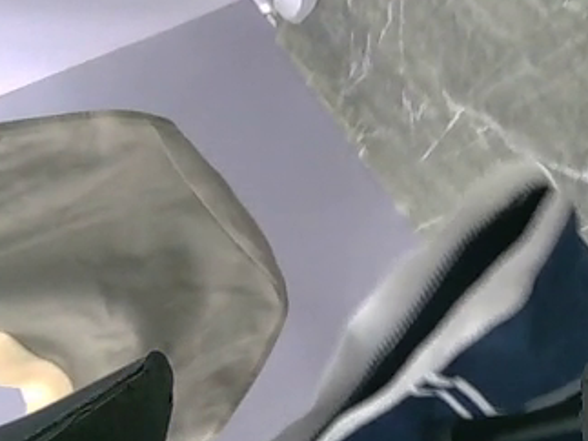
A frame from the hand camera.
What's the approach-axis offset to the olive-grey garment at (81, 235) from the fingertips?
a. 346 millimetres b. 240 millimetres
b. 240 millimetres
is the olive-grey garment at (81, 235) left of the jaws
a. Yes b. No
a. Yes
